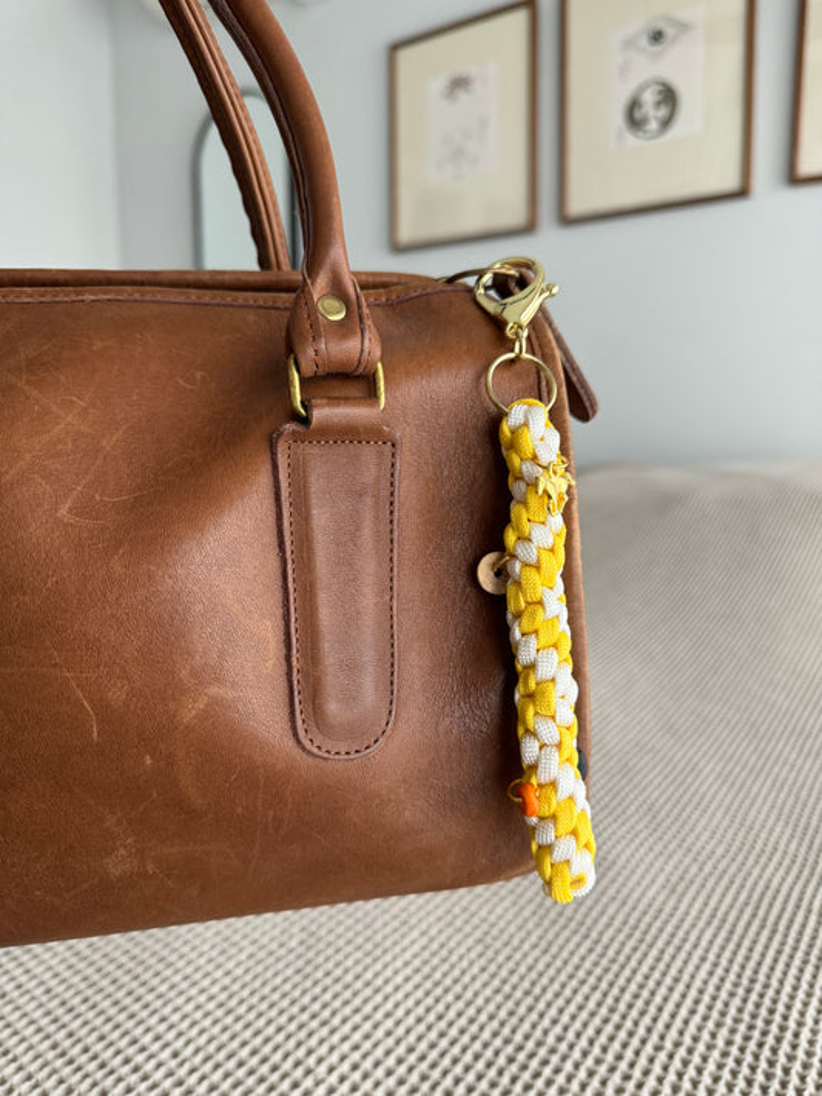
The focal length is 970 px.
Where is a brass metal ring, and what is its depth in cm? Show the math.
Position in the image: (298, 387)
Endpoints: (289, 389), (384, 386)
Size in the image = sqrt((384 - 289)^2 + (389 - 386)^2) = 95 px
Physical size: about 3.2 cm
Depth = focal length * physical size / size in the image = 970 * 3.2 / 95 = 32.7 cm
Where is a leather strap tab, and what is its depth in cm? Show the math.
Position in the image: (341, 572)
Endpoints: (335, 403), (344, 757)
Size in the image = sqrt((344 - 335)^2 + (757 - 403)^2) = 354 px
Physical size: about 12.0 cm
Depth = focal length * physical size / size in the image = 970 * 12.0 / 354 = 32.9 cm
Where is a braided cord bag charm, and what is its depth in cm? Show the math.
Position in the image: (540, 601)
Endpoints: (512, 259), (563, 902)
Size in the image = sqrt((563 - 512)^2 + (902 - 259)^2) = 645 px
Physical size: about 22.1 cm
Depth = focal length * physical size / size in the image = 970 * 22.1 / 645 = 33.2 cm
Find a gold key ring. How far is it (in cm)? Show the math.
Position in the image: (520, 359)
Endpoints: (486, 373), (555, 383)
Size in the image = sqrt((555 - 486)^2 + (383 - 373)^2) = 70 px
Physical size: about 2.5 cm
Depth = focal length * physical size / size in the image = 970 * 2.5 / 70 = 34.6 cm
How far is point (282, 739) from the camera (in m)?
0.329
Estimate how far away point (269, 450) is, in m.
0.326
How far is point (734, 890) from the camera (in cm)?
39.0
